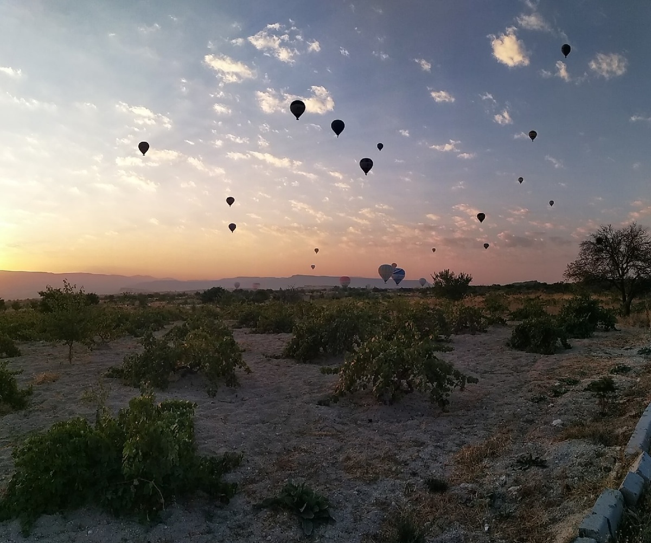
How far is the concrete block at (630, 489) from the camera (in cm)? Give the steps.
Opposite edges: (641, 476), (625, 504)
Physical size ≈ 27.4 cm
Apparent size = √((641 − 625)² + (504 − 476)²) = 32 px
Focal length ≈ 450 px
Depth = focal length × physical size ÷ apparent size = 450 × 27.4 ÷ 32 = 385.3 cm
